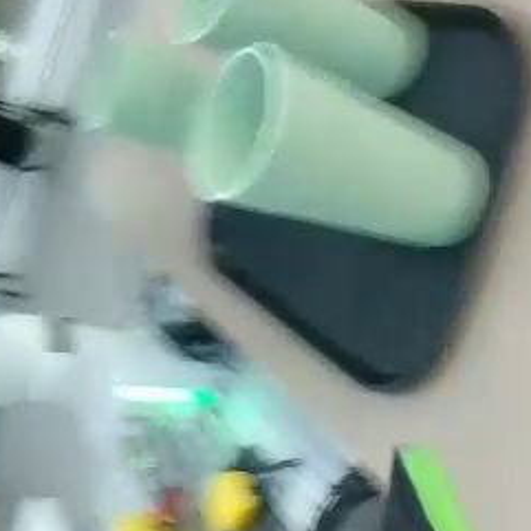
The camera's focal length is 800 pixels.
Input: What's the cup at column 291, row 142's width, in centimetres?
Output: 7.6cm
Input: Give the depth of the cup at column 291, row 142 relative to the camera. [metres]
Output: 0.394m
